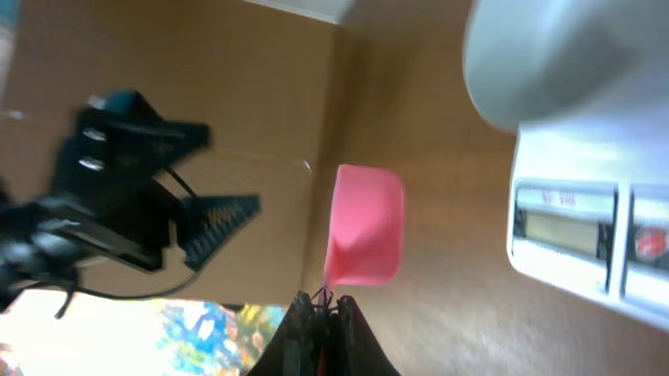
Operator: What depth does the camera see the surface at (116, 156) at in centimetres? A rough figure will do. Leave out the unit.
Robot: 20
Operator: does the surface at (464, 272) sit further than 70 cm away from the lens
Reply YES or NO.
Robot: NO
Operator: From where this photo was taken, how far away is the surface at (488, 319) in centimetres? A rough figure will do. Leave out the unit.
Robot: 28
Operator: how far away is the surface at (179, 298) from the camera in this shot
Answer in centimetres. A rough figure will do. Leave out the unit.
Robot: 86
